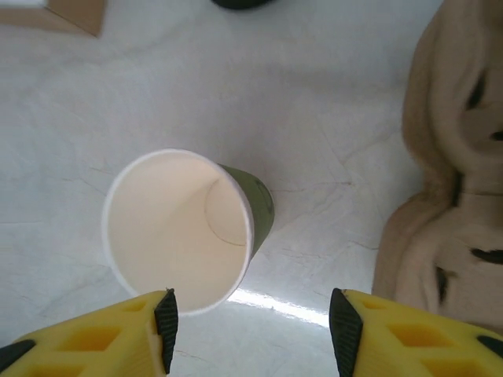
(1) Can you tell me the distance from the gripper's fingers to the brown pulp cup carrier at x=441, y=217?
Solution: 0.091 m.
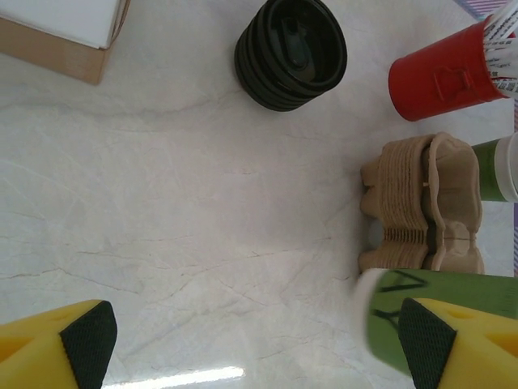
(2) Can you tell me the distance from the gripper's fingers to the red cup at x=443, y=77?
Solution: 0.394 m.
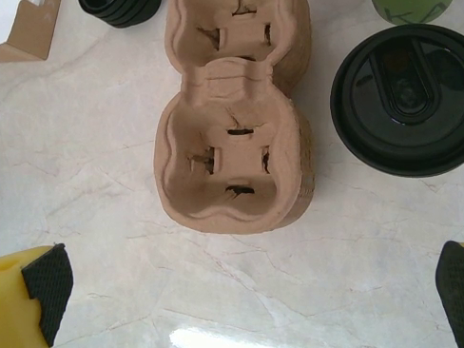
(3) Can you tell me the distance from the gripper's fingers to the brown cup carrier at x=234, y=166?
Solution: 0.205 m.
